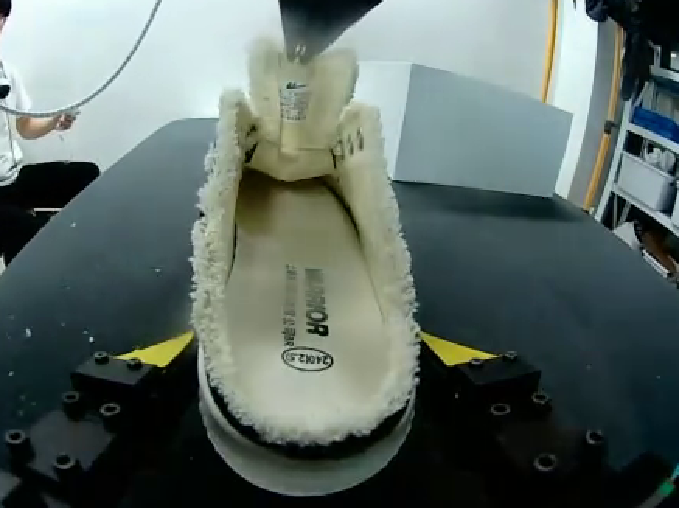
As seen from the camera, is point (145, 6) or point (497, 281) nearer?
point (497, 281)

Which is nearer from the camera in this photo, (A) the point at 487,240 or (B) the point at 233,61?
(A) the point at 487,240

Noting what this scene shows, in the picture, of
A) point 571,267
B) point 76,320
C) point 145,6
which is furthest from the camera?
point 145,6

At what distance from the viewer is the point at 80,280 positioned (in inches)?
6.01

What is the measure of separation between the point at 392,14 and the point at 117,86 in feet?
4.306

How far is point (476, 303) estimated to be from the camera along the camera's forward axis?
0.197 m

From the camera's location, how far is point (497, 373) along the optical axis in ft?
0.251

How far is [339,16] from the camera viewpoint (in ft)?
0.331

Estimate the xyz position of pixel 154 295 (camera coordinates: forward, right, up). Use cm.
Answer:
(15.8, -10.0, -2.5)

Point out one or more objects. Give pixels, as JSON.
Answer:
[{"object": "raised tongue", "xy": [299, 93]}, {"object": "insole", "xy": [306, 289]}]

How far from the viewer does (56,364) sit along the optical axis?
0.335 ft

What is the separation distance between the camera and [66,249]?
17.3 cm

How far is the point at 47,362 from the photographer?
100 mm

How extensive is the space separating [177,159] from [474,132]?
0.375 m

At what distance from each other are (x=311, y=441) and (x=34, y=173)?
1340 millimetres

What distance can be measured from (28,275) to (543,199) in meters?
0.596

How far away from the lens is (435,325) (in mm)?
176

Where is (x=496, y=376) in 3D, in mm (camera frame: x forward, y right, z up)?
(75, 42, -33)
